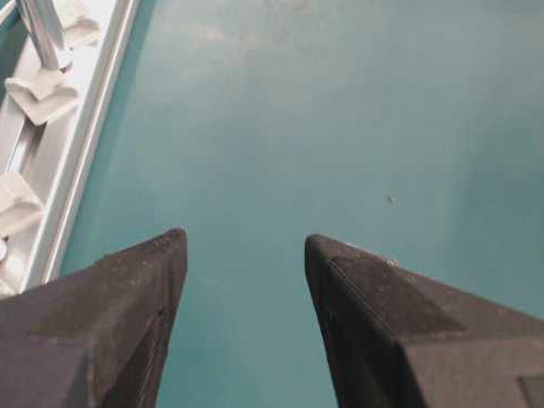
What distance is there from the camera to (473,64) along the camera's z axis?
1.001 feet

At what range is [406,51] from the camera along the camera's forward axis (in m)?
0.31

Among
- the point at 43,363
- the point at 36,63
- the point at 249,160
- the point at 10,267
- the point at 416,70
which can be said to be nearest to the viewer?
the point at 43,363

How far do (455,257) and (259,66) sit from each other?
0.11 meters

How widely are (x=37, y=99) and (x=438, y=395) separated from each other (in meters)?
0.21

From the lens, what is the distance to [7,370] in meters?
0.07

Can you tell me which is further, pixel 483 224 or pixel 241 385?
pixel 483 224

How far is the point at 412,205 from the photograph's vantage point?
0.27 m

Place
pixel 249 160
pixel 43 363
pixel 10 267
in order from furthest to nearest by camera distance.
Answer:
pixel 249 160 → pixel 10 267 → pixel 43 363

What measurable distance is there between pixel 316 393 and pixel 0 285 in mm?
111

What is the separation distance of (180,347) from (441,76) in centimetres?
15.8

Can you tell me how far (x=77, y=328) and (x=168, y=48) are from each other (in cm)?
23.6

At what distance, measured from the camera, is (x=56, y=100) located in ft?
0.81

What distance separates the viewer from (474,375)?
7.3cm

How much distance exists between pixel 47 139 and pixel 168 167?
2.00 inches

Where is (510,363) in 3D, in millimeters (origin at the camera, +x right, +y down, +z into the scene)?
(25, 17, 75)

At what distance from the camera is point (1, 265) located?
220 mm

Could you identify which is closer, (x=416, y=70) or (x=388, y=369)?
(x=388, y=369)

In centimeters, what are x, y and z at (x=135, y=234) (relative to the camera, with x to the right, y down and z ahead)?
(-5.1, 1.1, 26.1)

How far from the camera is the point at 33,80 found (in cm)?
24.7

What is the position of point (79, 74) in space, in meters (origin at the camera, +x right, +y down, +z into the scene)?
(-0.070, -0.048, 0.253)

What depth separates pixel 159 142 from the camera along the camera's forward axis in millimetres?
279
